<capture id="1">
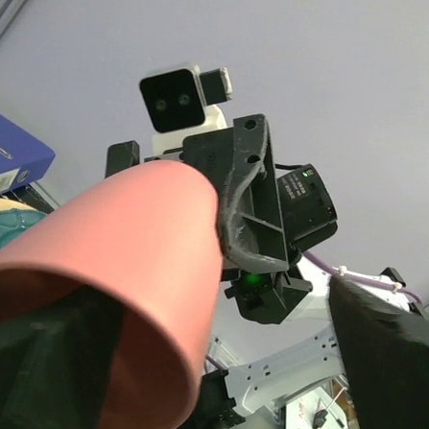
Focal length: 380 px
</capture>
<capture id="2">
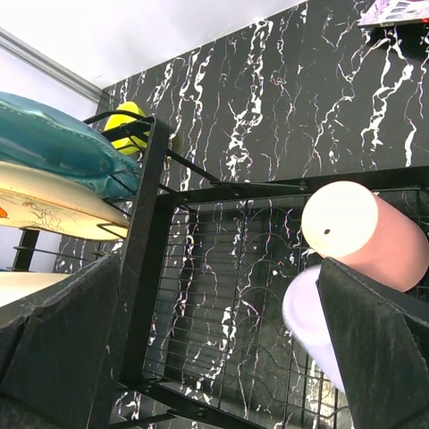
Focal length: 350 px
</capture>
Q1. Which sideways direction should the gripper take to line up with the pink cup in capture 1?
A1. Left

